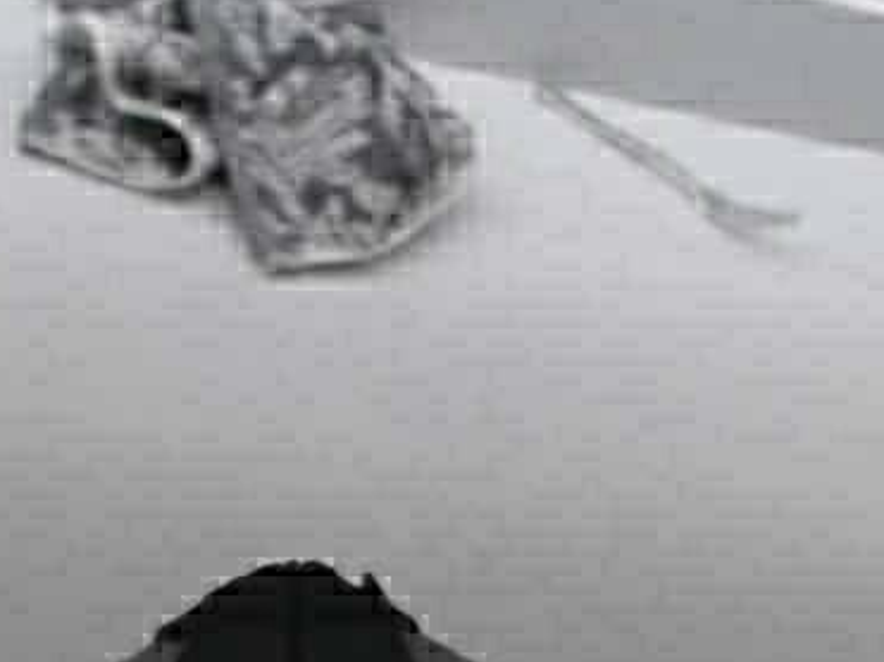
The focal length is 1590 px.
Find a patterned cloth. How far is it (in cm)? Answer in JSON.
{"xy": [189, 79], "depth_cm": 76.0}
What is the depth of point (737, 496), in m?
0.743
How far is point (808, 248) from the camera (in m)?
0.894
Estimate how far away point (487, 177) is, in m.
0.846
